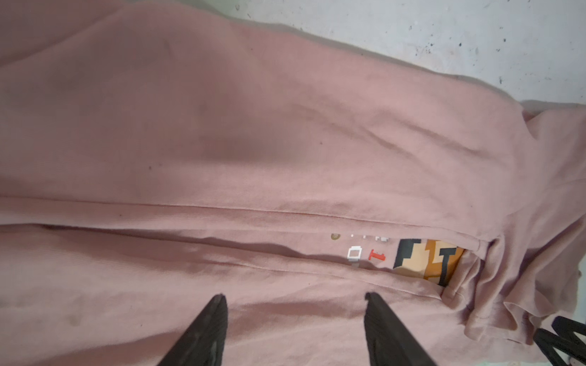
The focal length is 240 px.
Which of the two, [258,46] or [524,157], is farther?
[524,157]

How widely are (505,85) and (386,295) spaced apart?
20.1cm

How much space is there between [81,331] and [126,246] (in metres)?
0.053

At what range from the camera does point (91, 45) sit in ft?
0.380

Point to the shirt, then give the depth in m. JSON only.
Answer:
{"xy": [260, 134], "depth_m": 0.148}

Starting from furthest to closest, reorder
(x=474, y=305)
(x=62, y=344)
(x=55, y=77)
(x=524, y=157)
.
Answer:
(x=474, y=305), (x=524, y=157), (x=62, y=344), (x=55, y=77)

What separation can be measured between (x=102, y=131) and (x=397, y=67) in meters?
0.186

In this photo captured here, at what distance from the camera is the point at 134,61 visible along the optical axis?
0.401 ft

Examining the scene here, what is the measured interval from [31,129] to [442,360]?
37.1 centimetres

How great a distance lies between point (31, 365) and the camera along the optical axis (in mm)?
138

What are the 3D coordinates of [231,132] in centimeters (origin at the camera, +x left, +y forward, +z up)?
(3.7, 14.3, 2.9)

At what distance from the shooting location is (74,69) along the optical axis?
0.116 m

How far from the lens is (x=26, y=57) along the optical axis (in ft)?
0.361

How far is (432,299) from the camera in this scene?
0.680 ft

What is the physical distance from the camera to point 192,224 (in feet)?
0.486

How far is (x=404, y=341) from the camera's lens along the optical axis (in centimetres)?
7.0

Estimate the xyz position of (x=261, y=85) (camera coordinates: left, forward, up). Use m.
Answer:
(0.019, 0.143, 0.056)

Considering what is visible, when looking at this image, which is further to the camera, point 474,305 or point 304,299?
point 474,305
